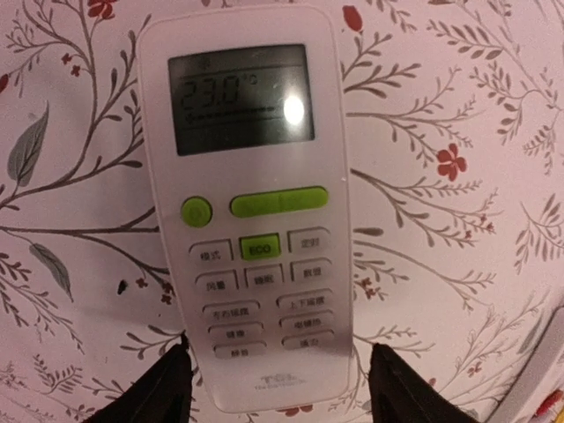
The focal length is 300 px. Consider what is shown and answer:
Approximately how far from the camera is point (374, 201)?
0.101 meters

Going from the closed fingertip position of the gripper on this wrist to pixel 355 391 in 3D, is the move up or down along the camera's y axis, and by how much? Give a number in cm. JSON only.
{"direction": "down", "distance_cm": 3.7}

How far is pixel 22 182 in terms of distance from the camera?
0.085m

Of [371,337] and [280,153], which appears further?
[371,337]

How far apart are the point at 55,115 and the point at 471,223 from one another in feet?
0.541

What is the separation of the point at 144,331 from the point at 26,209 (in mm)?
67

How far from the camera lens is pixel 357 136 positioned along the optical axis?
0.095 meters

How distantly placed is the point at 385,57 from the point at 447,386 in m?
0.172

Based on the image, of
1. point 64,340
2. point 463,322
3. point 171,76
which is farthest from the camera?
point 463,322

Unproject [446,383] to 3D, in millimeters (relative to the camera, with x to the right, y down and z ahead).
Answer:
(95, 100, 133)

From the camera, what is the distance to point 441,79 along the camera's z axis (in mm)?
93

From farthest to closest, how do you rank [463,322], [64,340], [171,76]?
[463,322]
[64,340]
[171,76]

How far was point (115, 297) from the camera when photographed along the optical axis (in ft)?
0.325

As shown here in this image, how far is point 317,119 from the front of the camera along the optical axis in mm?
89

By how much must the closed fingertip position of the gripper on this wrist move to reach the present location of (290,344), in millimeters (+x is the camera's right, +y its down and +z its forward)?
(4, -2, 8)

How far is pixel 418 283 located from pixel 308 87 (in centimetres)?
8.7

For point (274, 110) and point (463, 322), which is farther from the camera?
point (463, 322)

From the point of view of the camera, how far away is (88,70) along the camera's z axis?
80 mm

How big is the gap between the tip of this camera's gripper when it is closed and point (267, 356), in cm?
1.0

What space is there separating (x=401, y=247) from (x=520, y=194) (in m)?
0.070

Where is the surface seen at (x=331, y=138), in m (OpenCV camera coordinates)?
(0.016, -0.021, 0.090)

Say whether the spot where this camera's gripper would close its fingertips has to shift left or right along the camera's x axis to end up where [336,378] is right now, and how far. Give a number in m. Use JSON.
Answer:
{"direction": "right", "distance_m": 0.022}

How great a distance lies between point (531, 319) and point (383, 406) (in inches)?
5.35

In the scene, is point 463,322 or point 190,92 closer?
point 190,92

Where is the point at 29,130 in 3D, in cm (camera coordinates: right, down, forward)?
(-9.1, -2.8, 8.1)

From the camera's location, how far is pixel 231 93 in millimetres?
84

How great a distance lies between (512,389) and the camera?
15.2 centimetres
